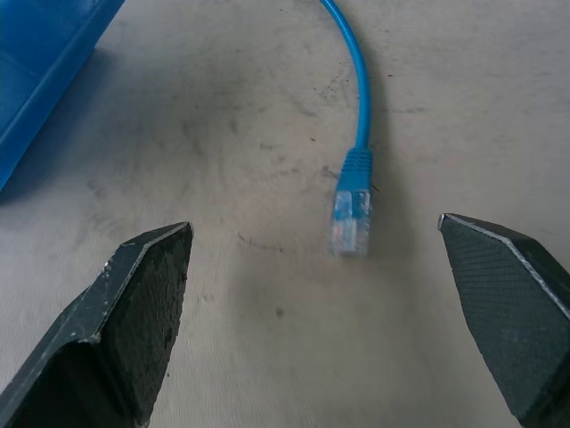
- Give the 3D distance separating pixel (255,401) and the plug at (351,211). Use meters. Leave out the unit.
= 0.061
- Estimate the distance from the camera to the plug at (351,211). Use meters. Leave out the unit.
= 0.110
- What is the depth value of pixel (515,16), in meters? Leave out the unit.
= 0.164
